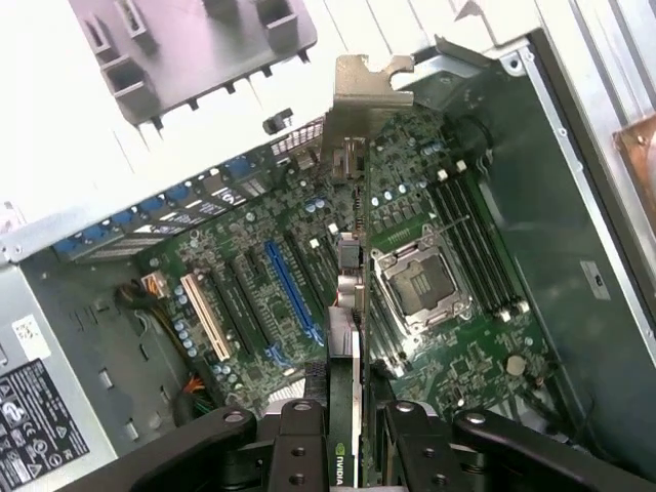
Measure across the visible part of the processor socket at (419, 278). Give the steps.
Real span ≈ 8.2 cm
Edge pixels: (404, 245), (439, 322)
Span in pixels = √((439 - 404)² + (322 - 245)²) = 85 px
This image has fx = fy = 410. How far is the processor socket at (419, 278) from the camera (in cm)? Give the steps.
Depth = focal length × real span / span in pixels = 410 × 8.2 / 85 = 39.6 cm
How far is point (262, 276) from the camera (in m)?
0.385
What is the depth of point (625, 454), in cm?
35.4
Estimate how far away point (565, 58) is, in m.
0.417
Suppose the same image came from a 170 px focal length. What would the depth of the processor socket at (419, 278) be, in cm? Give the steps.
Depth = focal length × real span / span in pixels = 170 × 8.2 / 85 = 16.4 cm
